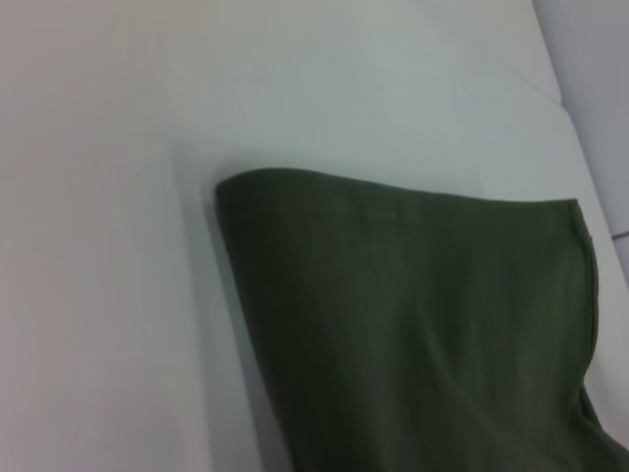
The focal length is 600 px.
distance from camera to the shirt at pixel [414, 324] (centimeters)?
About 30.4 cm.
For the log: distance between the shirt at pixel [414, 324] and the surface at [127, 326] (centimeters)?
About 16.0 cm.
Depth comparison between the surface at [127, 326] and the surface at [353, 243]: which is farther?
The surface at [353, 243].
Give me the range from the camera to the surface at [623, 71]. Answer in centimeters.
About 75.1 cm.
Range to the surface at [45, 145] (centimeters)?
About 18.7 cm.
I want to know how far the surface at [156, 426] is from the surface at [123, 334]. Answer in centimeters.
About 3.0 cm.
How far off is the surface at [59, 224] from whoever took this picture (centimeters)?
About 18.2 cm.
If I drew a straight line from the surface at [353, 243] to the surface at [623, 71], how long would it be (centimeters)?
About 63.3 cm.
